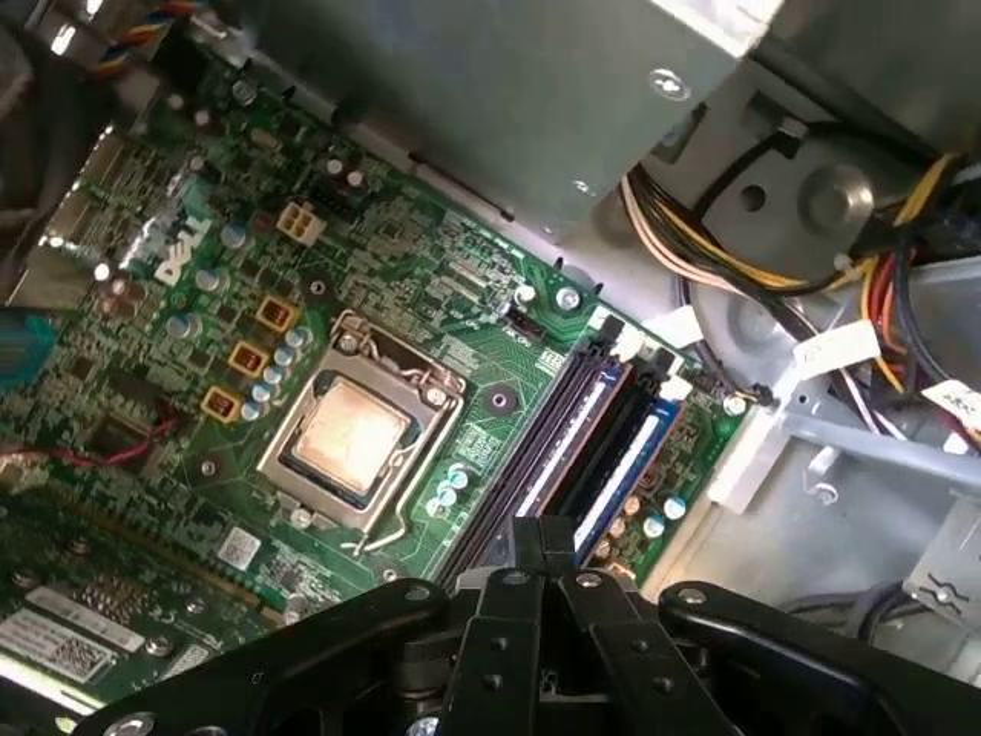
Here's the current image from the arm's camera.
where is the CPU socket @ x=370, y=422 relative to the motherboard @ x=298, y=399 in camera left/right, up/down, forward/back terms? right by 0.025 m / down by 0.008 m / forward by 0.000 m
Is the CPU socket @ x=370, y=422 narrower than a width of 0.02 m? Return a boolean. false
